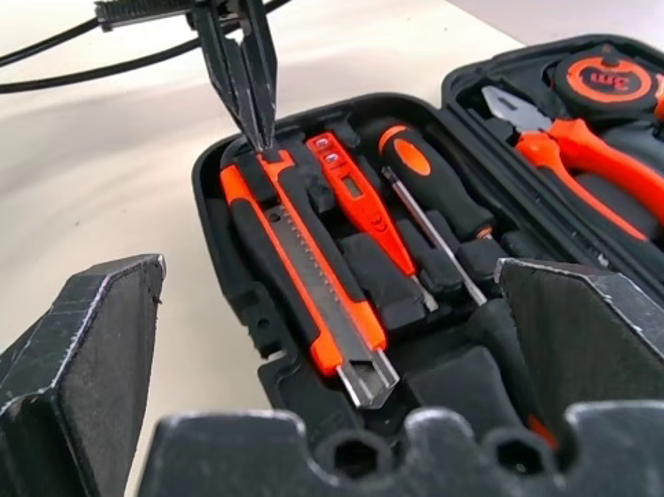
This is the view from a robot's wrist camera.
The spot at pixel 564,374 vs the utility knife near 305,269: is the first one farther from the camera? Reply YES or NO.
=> NO.
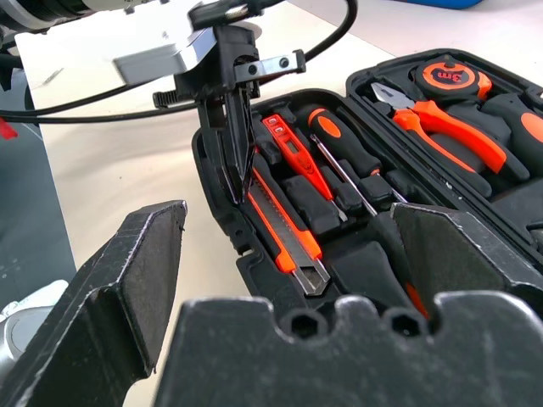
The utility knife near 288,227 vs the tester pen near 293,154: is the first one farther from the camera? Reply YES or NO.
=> NO.
